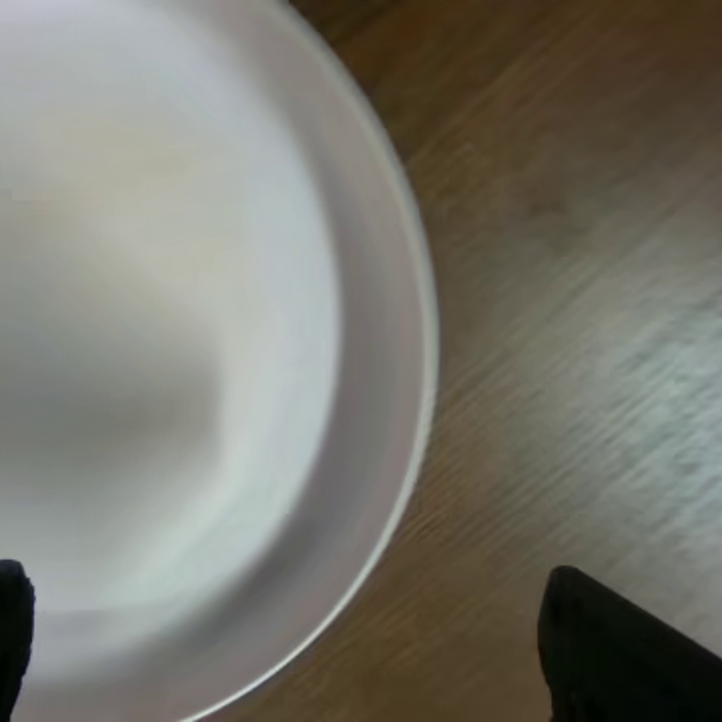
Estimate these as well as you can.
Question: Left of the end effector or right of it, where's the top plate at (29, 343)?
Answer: left

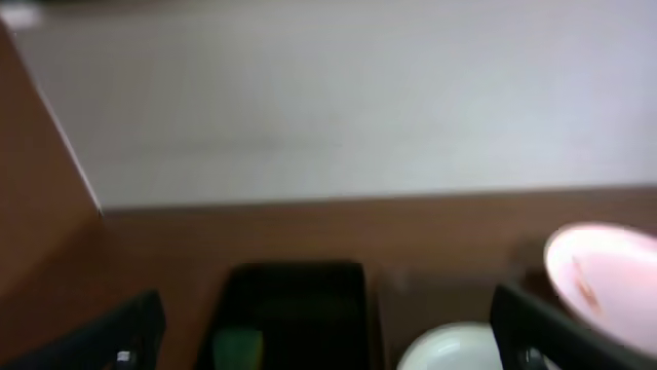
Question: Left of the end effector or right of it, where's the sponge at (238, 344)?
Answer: left

